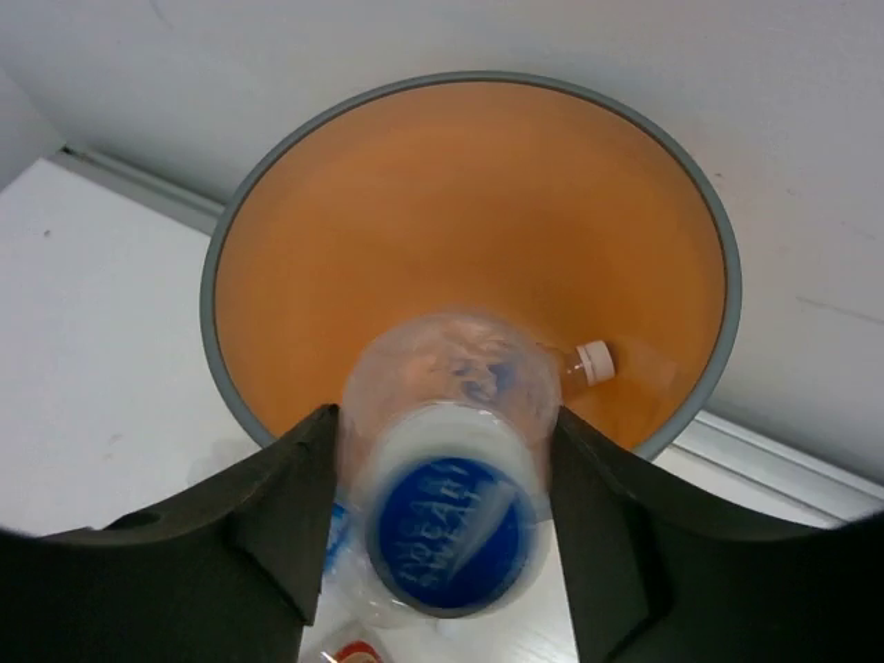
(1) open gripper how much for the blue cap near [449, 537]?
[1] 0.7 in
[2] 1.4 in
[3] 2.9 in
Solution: [2] 1.4 in
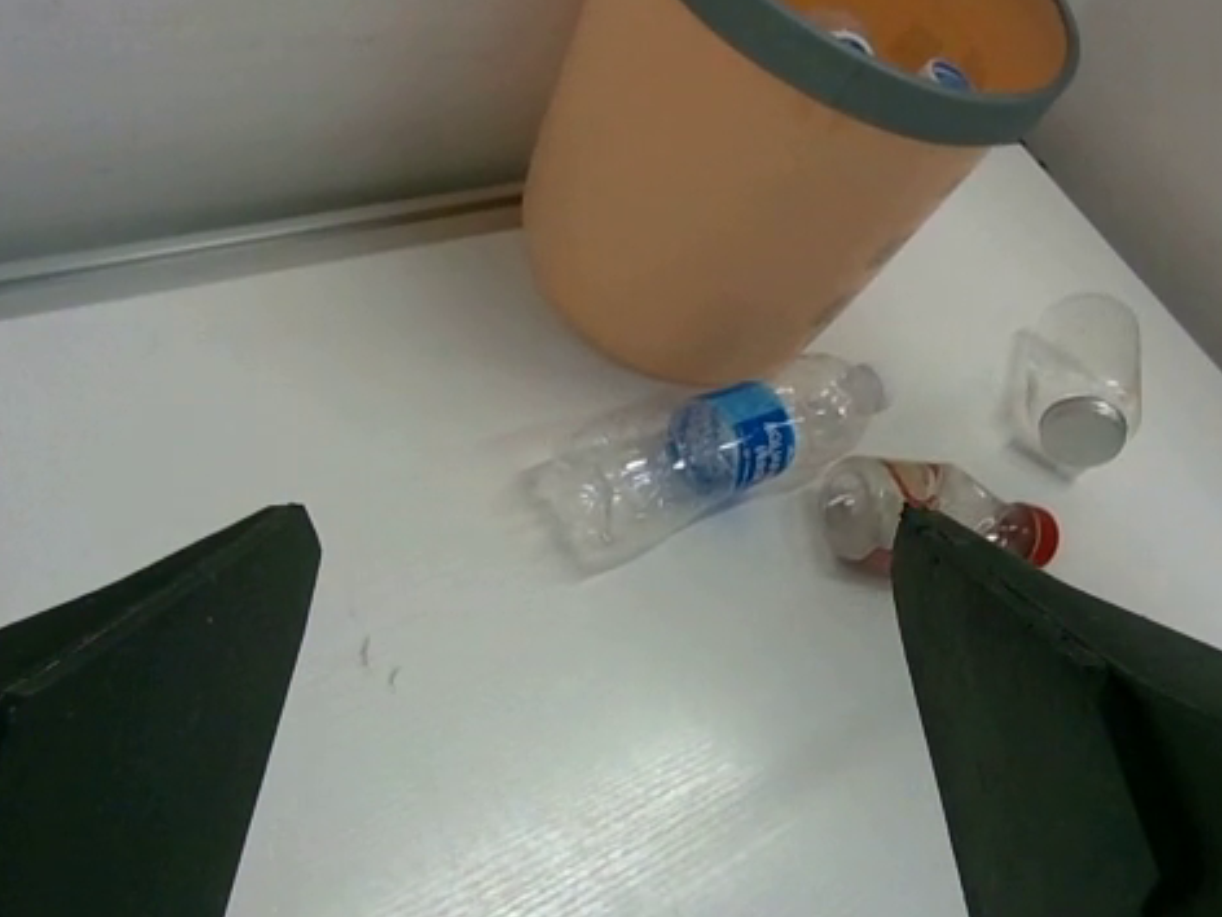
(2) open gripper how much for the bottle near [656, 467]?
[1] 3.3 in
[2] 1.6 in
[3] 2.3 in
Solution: [3] 2.3 in
